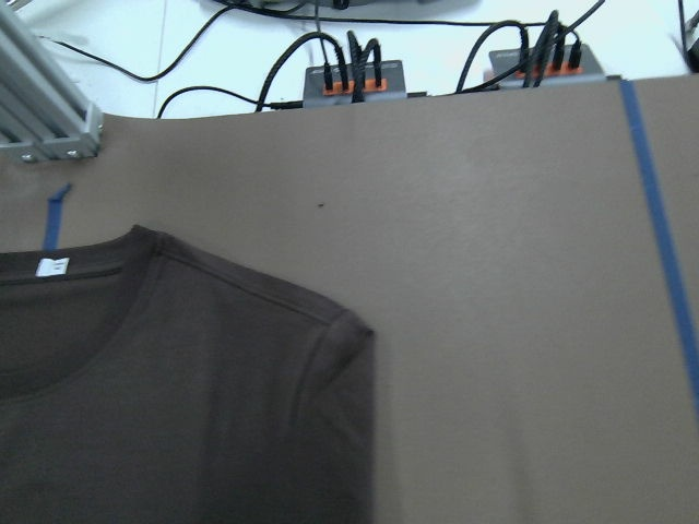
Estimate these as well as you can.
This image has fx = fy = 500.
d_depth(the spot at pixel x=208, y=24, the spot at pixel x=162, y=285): 8.2 inches
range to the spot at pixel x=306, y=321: 12.3 inches
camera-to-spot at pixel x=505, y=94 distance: 14.3 inches
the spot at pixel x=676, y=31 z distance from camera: 19.3 inches
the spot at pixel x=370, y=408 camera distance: 11.6 inches
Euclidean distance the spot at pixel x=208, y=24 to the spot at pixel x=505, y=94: 13.5 inches
